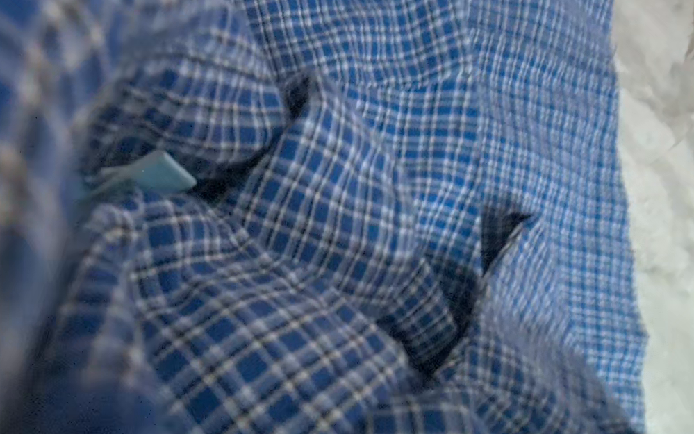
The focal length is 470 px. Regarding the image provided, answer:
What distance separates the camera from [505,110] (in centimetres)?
26.1

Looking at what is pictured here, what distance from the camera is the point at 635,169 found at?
297 millimetres

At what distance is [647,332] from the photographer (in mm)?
275

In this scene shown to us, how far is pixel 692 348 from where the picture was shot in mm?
285

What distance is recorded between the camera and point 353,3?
0.174 meters

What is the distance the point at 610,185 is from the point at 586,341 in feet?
0.258

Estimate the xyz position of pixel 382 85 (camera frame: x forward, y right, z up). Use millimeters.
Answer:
(183, 11, 44)

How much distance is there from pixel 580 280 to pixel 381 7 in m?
0.162

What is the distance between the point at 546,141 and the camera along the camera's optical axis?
267 mm

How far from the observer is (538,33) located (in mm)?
278

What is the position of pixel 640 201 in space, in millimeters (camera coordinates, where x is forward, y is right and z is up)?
(293, 149, 5)

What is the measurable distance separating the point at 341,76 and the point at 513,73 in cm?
13.0

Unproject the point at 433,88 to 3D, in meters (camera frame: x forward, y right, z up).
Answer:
(0.187, 0.029, 0.042)

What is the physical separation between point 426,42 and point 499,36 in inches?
3.84

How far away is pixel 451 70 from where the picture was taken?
18.7 centimetres

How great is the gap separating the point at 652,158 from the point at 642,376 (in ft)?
0.363

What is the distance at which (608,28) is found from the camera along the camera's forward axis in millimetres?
308
